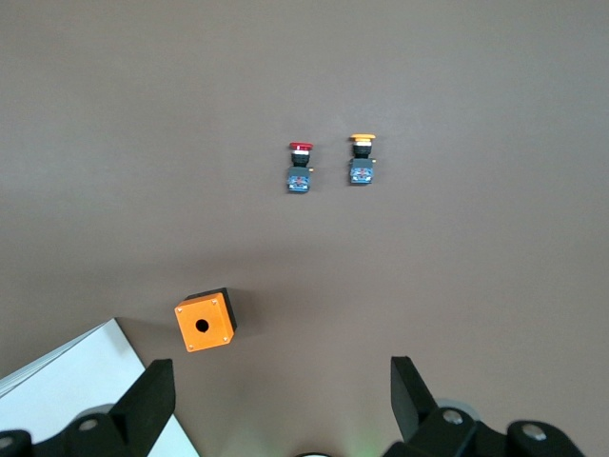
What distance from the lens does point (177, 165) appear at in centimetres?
61.3

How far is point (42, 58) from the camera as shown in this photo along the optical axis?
0.593 m

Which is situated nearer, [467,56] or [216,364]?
[467,56]

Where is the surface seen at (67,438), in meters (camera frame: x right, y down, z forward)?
(-0.066, 0.057, 0.100)

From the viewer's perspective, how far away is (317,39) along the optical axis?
22.77 inches

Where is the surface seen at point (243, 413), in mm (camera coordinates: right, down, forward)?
(-117, 338, 674)

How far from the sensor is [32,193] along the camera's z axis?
625 millimetres

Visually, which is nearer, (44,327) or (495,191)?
(495,191)

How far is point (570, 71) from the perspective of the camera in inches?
22.68

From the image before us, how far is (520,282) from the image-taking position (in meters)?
0.626

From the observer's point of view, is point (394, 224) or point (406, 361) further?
point (394, 224)

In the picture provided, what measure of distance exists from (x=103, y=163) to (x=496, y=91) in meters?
0.655

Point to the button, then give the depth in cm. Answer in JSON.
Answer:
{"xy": [300, 164], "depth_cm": 59.3}

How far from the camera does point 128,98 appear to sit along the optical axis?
0.599 m

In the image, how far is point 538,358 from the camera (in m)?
0.645

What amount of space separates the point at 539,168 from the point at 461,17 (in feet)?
0.885

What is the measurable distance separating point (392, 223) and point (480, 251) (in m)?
0.157

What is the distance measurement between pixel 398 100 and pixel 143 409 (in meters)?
0.575
